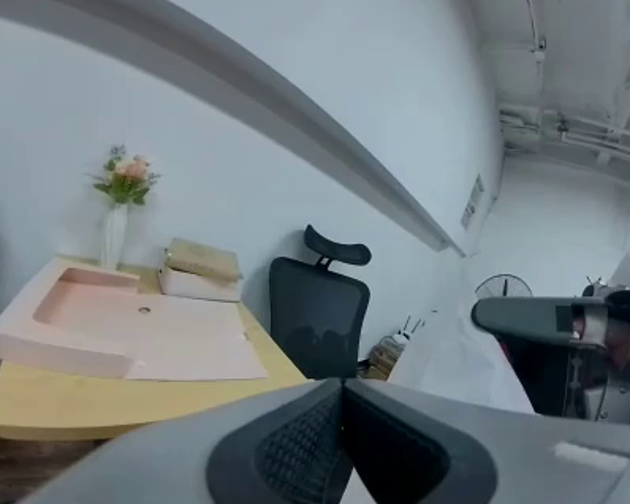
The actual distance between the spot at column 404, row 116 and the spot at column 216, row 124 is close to 92.6 centimeters.
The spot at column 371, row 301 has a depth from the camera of 181.7 centimeters.
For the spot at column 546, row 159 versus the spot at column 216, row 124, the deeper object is the spot at column 546, row 159.
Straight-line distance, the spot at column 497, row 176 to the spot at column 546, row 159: 81.5 centimeters.
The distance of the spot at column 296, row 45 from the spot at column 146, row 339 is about 95.7 centimeters.
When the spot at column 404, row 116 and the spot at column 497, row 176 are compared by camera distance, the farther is the spot at column 497, row 176.
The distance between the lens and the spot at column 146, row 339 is 46.3 centimeters.
